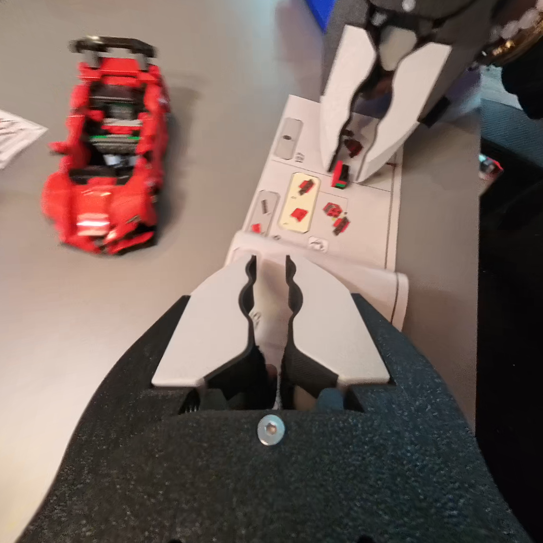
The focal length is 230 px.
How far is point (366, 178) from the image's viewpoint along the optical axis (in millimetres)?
199

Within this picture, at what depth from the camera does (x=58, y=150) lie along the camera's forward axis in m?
0.162

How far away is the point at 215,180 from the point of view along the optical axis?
201 millimetres

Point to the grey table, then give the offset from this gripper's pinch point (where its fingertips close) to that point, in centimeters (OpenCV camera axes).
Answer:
(205,73), offset (-7.1, -20.6, 10.2)

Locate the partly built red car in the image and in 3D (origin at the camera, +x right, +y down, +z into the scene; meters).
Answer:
[105,152], at (-0.138, -0.099, 0.190)

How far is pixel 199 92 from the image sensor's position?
0.775ft

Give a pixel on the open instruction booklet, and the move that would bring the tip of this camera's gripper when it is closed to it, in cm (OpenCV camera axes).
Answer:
(373, 223), offset (8.9, -3.3, 5.4)

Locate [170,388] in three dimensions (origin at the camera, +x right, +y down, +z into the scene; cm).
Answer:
(-2.8, 3.2, 6.3)

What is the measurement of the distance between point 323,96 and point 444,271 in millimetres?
171

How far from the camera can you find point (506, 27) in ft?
0.597

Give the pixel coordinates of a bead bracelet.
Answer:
[517,26]

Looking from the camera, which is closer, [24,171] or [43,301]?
[43,301]

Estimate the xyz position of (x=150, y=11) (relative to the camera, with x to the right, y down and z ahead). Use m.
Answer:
(-0.147, -0.314, 0.275)

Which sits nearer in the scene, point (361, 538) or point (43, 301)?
point (361, 538)

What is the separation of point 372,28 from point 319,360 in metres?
0.226

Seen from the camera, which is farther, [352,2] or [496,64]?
[496,64]

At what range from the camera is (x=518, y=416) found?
0.490 ft

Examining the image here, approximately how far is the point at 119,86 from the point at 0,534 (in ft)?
0.965

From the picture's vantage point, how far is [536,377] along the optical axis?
15.3 cm

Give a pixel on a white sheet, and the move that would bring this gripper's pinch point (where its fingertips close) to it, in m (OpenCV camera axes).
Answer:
[14,138], offset (-0.223, -0.107, 0.054)

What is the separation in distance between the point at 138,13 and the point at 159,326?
39.8cm

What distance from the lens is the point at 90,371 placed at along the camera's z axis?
5.70 inches
